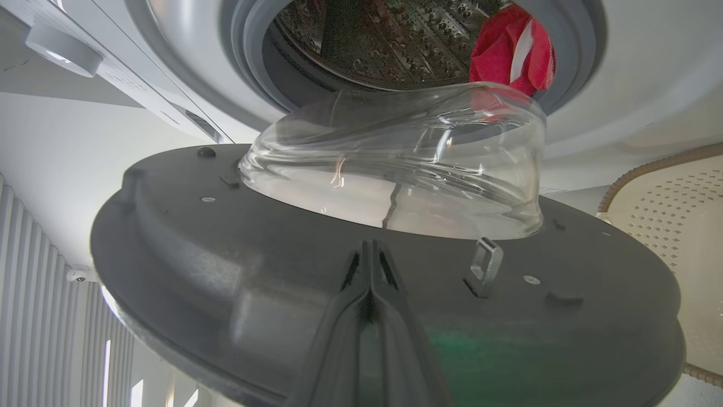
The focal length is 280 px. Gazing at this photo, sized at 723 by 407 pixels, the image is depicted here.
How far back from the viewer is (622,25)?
145mm

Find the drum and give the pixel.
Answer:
[395,45]

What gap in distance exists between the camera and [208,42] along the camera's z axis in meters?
0.20

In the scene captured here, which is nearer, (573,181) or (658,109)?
(658,109)

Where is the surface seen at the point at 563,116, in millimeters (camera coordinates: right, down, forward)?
(198, -105, 260)

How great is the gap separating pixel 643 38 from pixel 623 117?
120 mm

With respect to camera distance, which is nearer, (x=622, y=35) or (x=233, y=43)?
(x=622, y=35)

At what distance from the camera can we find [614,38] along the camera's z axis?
6.09 inches

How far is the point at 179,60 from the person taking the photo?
224 mm

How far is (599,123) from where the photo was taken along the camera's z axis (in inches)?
10.28

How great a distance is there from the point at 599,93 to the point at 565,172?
0.23 meters

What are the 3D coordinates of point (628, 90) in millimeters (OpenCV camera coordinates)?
(210, -105, 204)

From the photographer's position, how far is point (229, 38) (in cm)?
19.2

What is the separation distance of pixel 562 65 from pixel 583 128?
0.13 m

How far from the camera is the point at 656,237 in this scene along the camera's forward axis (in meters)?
0.33

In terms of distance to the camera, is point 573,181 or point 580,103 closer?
point 580,103

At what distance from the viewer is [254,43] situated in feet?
0.64

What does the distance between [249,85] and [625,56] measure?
290 mm
